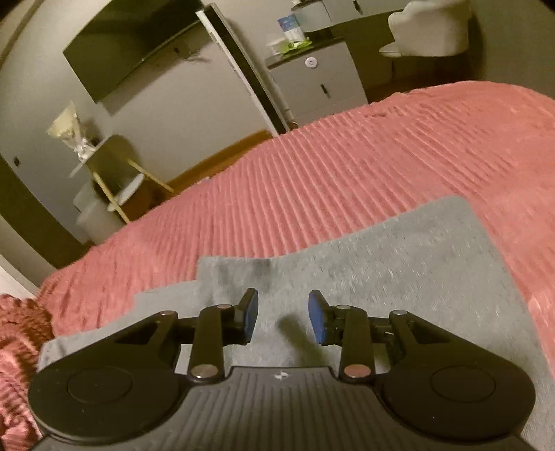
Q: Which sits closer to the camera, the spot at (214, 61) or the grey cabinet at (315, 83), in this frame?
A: The grey cabinet at (315, 83)
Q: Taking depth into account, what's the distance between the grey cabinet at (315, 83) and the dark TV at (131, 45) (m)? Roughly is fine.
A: 1.2 m
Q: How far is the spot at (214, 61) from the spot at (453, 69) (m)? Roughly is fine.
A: 1.4 m
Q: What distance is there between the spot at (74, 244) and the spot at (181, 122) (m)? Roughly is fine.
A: 2.0 m
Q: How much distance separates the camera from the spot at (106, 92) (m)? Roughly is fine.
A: 1.2 m
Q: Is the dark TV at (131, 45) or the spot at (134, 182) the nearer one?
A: The dark TV at (131, 45)
